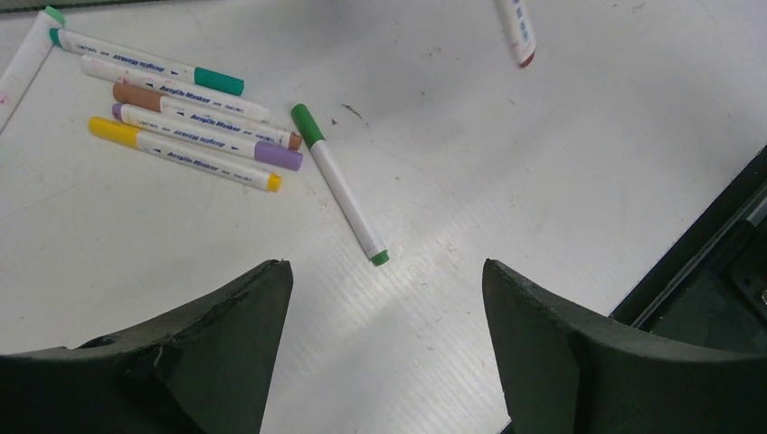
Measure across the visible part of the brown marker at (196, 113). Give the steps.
Physical span ~ 12.4 cm
Opposite edges: (113, 90), (300, 143)
Apparent span = sqrt((300 - 113)**2 + (143 - 90)**2) = 194 px
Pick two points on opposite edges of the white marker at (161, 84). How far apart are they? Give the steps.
Physical span ~ 12.4 cm
Opposite edges: (80, 63), (270, 114)
Apparent span = sqrt((270 - 80)**2 + (114 - 63)**2) = 197 px
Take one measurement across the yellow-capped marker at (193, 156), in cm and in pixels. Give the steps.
Physical span ~ 12.4 cm
Opposite edges: (88, 122), (280, 184)
Apparent span = sqrt((280 - 88)**2 + (184 - 122)**2) = 202 px
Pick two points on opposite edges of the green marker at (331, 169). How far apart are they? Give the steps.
Physical span ~ 12.4 cm
Opposite edges: (296, 105), (383, 264)
Apparent span = sqrt((383 - 296)**2 + (264 - 105)**2) = 181 px
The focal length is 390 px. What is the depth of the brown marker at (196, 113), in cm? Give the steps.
Distance = focal length * physical span / apparent span = 390 * 12.4 / 194 = 24.9 cm
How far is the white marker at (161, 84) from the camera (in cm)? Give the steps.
Distance = focal length * physical span / apparent span = 390 * 12.4 / 197 = 24.5 cm
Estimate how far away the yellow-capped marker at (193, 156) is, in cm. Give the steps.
Distance = focal length * physical span / apparent span = 390 * 12.4 / 202 = 23.9 cm
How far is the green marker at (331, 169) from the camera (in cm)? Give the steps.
Distance = focal length * physical span / apparent span = 390 * 12.4 / 181 = 26.7 cm
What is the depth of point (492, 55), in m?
0.318
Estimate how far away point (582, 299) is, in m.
0.283
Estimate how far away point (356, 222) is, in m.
0.261
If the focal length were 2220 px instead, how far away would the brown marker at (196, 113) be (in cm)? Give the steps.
Distance = focal length * physical span / apparent span = 2220 * 12.4 / 194 = 141.9 cm
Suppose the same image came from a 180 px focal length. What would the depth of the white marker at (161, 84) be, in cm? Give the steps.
Distance = focal length * physical span / apparent span = 180 * 12.4 / 197 = 11.3 cm
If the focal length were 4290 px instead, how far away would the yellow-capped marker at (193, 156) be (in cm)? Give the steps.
Distance = focal length * physical span / apparent span = 4290 * 12.4 / 202 = 263.3 cm
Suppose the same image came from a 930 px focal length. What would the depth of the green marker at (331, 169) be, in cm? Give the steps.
Distance = focal length * physical span / apparent span = 930 * 12.4 / 181 = 63.7 cm
